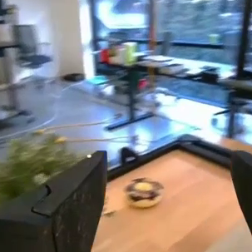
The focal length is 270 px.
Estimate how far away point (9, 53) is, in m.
3.356
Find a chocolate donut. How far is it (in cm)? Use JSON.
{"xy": [144, 192], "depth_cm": 60.2}
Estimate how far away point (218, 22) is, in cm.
363.6
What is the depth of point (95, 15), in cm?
532.0
